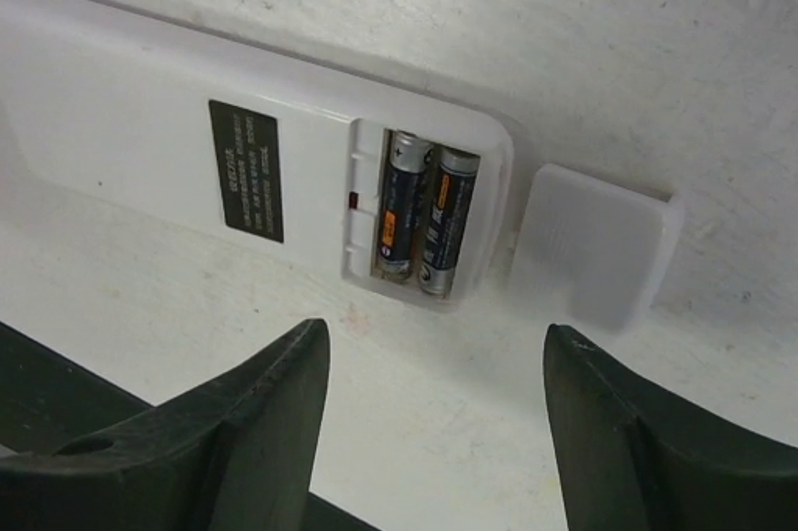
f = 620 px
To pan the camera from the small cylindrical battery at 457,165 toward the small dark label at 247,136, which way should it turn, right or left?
left
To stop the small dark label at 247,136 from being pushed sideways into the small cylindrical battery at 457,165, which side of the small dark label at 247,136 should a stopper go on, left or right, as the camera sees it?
right
